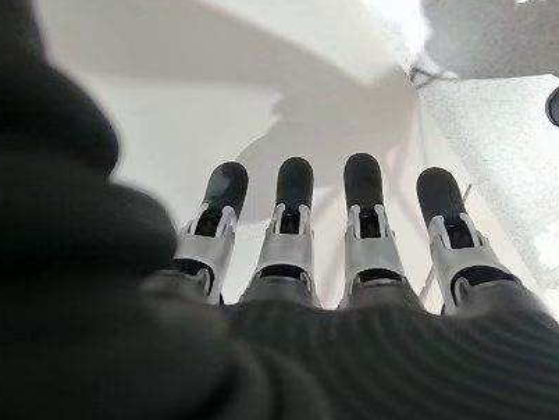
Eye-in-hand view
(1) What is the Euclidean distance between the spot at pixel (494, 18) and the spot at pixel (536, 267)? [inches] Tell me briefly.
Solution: Best guess: 12.1 inches.
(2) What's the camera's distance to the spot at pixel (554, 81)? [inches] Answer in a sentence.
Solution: It's roughly 17.7 inches from the lens.
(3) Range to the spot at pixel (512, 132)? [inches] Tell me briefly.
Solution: About 18.9 inches.
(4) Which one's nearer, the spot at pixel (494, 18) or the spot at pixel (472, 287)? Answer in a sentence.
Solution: I'd say the spot at pixel (472, 287).
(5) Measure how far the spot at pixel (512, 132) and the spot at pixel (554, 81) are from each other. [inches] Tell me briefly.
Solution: Approximately 2.8 inches.
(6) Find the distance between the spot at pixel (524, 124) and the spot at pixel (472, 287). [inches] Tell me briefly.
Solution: ~18.8 inches
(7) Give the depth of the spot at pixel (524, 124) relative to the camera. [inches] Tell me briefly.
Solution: Roughly 18.5 inches from the viewpoint.
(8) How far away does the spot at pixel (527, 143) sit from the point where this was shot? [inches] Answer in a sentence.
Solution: The spot at pixel (527, 143) sits about 18.7 inches away.
